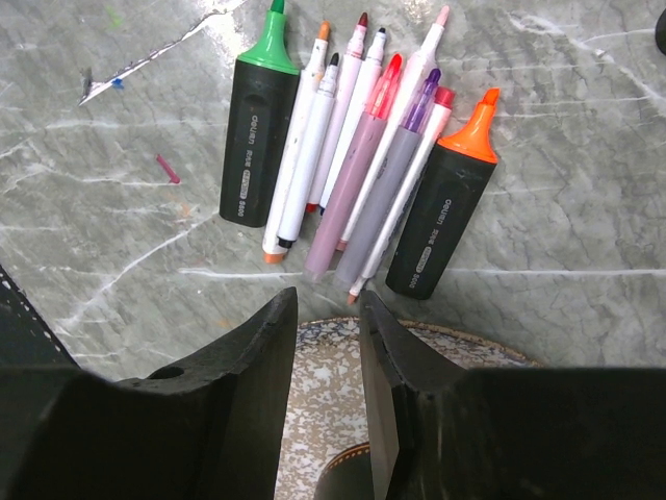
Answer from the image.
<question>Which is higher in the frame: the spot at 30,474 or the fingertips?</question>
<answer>The fingertips</answer>
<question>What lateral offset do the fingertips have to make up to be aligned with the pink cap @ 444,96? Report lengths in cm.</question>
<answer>Right 5 centimetres</answer>
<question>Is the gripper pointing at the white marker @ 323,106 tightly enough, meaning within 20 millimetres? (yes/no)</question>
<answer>No</answer>
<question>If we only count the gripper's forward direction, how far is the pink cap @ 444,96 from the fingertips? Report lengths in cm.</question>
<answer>~7 centimetres</answer>
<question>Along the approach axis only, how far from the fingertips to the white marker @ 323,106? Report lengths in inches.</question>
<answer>~3 inches</answer>
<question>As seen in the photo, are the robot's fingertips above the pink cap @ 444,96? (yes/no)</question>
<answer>No</answer>
